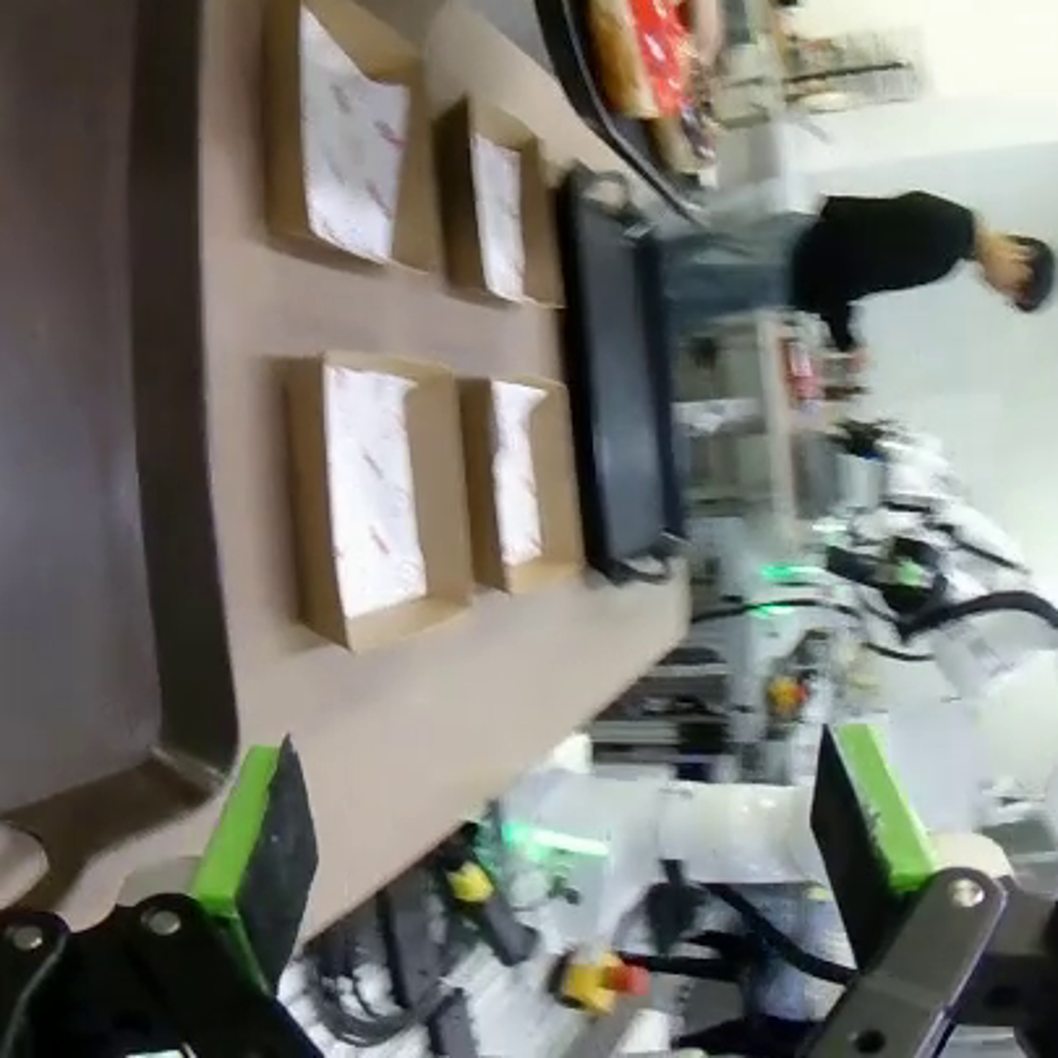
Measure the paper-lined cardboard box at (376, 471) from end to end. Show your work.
True span ~ 15.5 cm
Opposite edges: (368, 355), (390, 642)
Apparent span = sqrt((390 - 368)**2 + (642 - 355)**2) = 288 px
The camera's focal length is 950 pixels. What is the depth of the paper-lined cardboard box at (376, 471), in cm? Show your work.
Distance from the camera = focal length * true span / apparent span = 950 * 15.5 / 288 = 51.1 cm
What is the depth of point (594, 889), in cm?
96.2
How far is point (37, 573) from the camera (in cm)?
30.2
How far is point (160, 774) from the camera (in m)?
0.333
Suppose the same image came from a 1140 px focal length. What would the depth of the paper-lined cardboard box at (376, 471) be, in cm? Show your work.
Distance from the camera = focal length * true span / apparent span = 1140 * 15.5 / 288 = 61.4 cm
